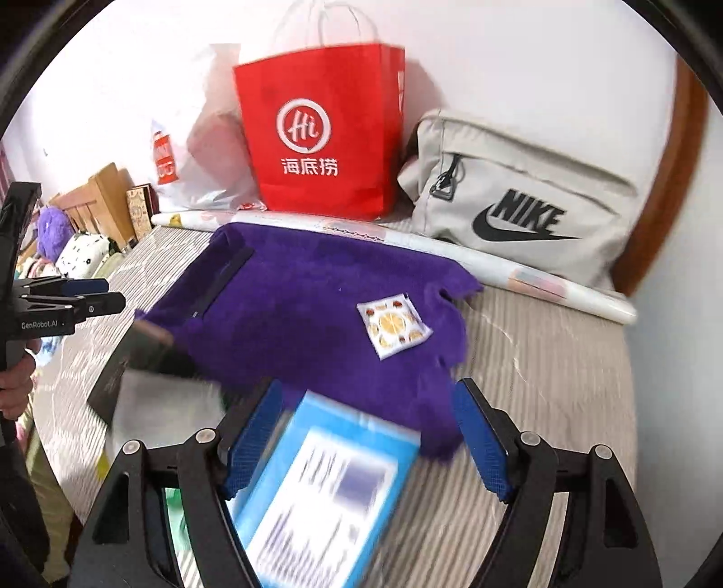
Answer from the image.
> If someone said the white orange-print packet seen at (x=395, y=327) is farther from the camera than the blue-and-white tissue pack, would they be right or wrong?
right
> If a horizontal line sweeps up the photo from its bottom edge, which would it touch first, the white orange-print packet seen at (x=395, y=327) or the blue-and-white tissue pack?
the blue-and-white tissue pack
